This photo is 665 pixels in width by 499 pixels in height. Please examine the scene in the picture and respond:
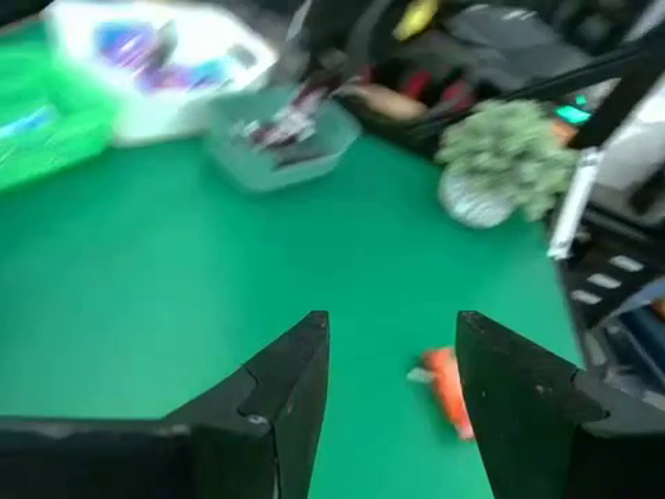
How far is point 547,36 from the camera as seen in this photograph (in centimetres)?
107.7

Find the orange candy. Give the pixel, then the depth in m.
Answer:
[444, 392], 0.351 m

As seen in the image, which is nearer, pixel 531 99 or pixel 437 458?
pixel 437 458

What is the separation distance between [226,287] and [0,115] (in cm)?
26.7

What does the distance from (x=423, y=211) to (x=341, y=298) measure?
19.5 centimetres

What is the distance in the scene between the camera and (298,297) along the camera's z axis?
38.7cm

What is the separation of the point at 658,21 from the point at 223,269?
0.540 m

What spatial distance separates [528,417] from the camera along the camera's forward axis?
6.9cm

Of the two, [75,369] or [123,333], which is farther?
[123,333]

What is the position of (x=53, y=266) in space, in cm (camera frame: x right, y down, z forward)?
(-20.5, 1.3, 32.9)

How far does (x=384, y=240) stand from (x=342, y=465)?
242 mm

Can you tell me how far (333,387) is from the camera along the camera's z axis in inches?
13.29

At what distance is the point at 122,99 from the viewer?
40.8 centimetres

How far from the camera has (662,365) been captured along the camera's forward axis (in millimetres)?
1013

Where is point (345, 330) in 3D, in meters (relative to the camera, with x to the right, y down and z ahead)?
(0.011, 0.069, 0.379)

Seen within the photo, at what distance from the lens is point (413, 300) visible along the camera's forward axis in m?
0.432

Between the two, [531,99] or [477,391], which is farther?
[531,99]

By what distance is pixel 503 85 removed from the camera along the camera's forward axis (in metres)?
0.834
